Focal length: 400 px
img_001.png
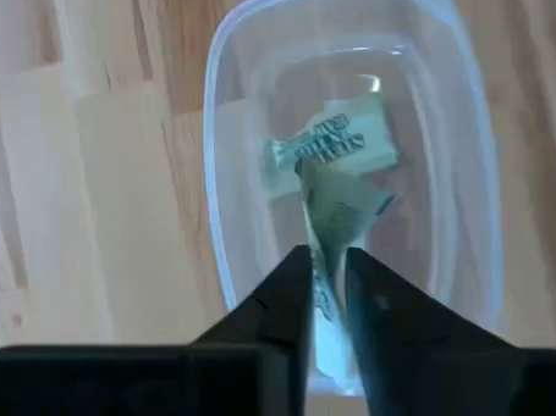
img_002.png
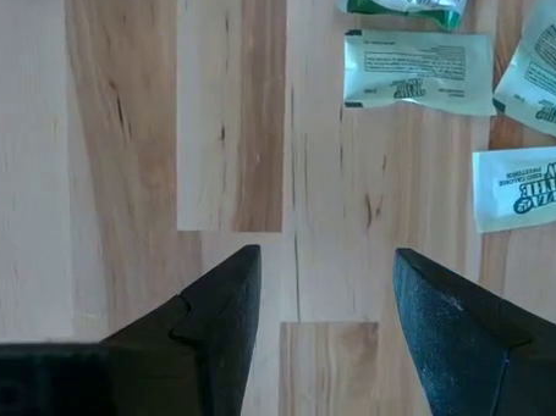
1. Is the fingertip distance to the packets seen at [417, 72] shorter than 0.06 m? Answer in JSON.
{"answer": false}
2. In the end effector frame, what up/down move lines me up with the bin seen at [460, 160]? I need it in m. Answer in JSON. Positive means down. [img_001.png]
{"down_m": -0.011}
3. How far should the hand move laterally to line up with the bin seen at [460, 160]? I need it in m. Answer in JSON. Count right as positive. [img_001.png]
{"right_m": 0.063}
